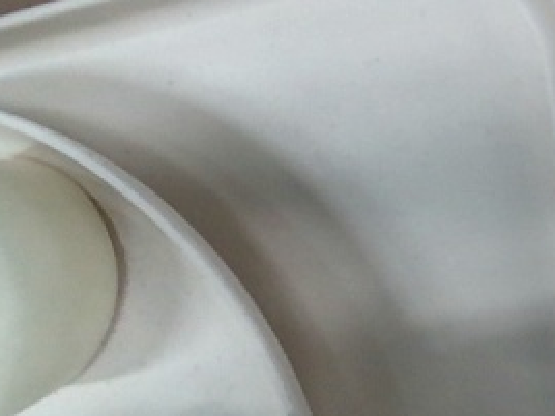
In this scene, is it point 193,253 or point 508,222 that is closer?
point 508,222

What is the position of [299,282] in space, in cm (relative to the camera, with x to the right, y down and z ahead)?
(0.6, 1.8, 19.1)

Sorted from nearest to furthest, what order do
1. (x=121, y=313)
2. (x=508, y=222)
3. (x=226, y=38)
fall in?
1. (x=508, y=222)
2. (x=226, y=38)
3. (x=121, y=313)

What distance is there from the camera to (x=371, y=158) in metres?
0.18

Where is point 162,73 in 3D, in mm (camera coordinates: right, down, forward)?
(-27, -32, 199)

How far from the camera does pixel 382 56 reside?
173 mm

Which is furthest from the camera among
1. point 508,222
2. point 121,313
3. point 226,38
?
point 121,313

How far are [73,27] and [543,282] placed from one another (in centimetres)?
13.0

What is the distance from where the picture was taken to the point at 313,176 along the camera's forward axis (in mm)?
185

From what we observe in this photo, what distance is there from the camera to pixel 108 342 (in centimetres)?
21.8

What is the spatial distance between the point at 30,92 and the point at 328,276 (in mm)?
92

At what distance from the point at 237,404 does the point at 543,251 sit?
0.09m

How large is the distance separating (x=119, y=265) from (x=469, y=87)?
0.333ft

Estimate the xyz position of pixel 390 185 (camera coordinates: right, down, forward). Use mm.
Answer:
(25, -5, 177)

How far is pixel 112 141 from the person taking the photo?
0.684ft

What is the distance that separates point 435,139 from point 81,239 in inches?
3.54

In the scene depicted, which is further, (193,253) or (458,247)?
(193,253)

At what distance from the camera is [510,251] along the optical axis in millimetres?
167

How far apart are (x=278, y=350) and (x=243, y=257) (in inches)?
0.93

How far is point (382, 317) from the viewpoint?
18.3 centimetres

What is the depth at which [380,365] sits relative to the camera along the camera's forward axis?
185 millimetres

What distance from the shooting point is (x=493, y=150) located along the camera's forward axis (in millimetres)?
165
